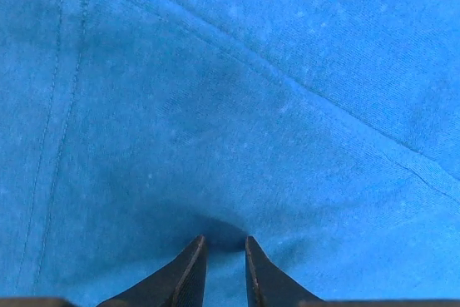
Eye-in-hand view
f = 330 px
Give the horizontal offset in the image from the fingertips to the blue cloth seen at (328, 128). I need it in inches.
1.8in to the right

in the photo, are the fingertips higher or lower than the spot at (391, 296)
higher

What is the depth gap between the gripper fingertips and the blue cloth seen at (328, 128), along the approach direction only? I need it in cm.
3.4cm

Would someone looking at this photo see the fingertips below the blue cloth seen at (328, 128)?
yes

